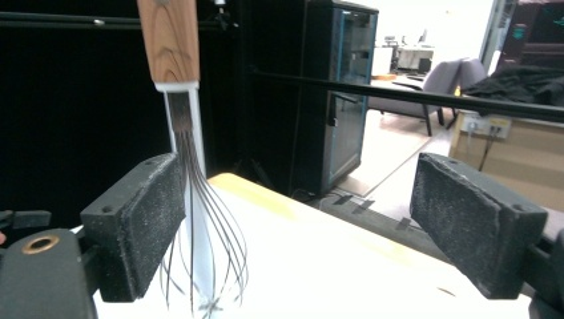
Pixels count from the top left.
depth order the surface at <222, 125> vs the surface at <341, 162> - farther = surface at <341, 162>
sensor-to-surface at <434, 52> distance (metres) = 4.18
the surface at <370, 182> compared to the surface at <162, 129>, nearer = surface at <162, 129>
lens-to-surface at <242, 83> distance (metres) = 1.49
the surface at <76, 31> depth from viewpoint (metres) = 1.00
